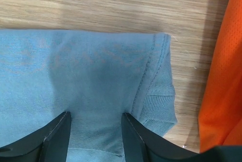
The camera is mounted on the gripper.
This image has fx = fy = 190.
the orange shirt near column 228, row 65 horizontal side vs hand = right
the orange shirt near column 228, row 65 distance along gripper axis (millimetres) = 11
